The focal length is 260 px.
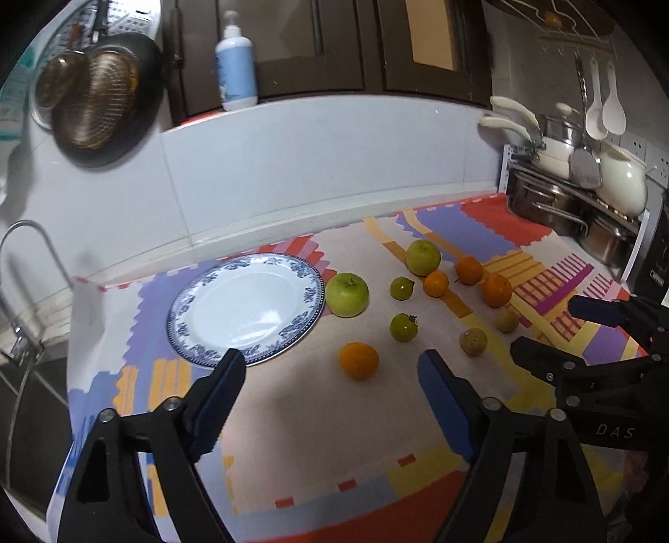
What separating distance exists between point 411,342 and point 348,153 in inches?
12.87

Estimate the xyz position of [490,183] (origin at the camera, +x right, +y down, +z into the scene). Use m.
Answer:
(0.414, -0.261, 0.538)

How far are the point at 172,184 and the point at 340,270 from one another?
0.30 meters

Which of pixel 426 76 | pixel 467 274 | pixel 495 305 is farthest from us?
pixel 426 76

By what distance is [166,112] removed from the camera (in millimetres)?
288

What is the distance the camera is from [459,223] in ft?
1.51

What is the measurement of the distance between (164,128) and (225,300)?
0.976 ft

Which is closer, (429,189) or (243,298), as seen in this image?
(243,298)

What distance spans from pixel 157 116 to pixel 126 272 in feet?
0.91

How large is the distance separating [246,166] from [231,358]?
35.4 cm

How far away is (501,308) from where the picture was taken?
0.28 metres

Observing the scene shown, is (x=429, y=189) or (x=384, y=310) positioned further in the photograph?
(x=429, y=189)

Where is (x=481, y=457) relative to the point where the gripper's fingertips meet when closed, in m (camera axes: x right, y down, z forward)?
(0.039, 0.010, -0.084)

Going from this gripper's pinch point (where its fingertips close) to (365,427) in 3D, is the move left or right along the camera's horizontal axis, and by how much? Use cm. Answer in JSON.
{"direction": "right", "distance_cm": 2.8}

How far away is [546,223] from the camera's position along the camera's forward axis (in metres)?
0.42

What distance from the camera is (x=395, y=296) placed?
0.30 m

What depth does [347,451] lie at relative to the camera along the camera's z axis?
17.3cm

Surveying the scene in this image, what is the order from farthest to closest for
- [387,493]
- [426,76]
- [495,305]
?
[426,76] → [495,305] → [387,493]

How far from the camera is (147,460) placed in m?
0.15

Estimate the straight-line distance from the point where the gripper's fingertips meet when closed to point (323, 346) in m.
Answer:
0.14

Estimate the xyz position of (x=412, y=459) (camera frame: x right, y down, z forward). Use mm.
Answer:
(64, 138, 160)

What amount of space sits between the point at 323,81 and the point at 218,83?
191mm

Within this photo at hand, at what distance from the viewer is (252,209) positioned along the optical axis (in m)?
0.41

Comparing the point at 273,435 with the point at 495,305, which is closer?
the point at 273,435

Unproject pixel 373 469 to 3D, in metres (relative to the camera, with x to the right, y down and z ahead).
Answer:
(0.032, 0.143, 0.158)

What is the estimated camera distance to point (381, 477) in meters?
0.15

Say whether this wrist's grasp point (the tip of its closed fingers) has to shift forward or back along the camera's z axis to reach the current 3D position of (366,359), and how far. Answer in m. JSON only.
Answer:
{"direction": "forward", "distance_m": 0.089}
